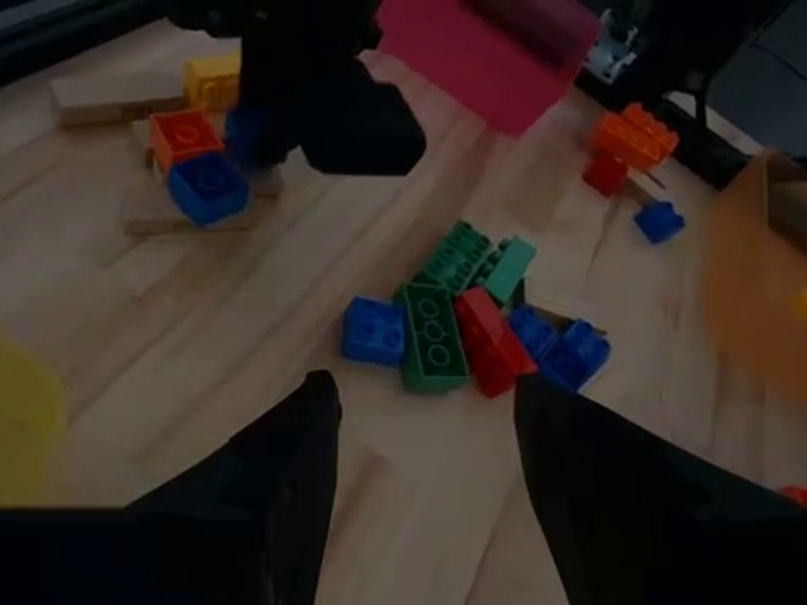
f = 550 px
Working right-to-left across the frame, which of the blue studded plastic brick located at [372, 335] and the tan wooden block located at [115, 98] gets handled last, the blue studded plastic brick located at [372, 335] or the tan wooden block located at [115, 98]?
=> the tan wooden block
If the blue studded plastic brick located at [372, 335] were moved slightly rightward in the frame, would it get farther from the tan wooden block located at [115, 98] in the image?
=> yes
